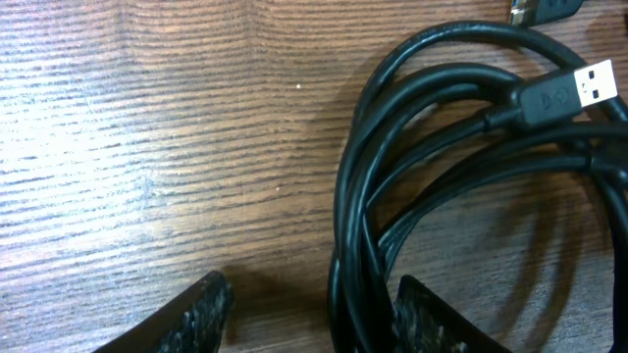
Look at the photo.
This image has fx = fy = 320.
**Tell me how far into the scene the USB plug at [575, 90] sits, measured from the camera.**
Maybe 9.5 centimetres.

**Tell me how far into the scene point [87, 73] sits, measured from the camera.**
Maybe 9.1 centimetres.

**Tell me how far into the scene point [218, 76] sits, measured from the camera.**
Maybe 9.6 centimetres.

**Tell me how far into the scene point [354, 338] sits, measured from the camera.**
Maybe 10.0 centimetres.

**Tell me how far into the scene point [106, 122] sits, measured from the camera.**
Maybe 9.2 centimetres.

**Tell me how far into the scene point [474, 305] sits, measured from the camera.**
Maybe 11.3 centimetres.

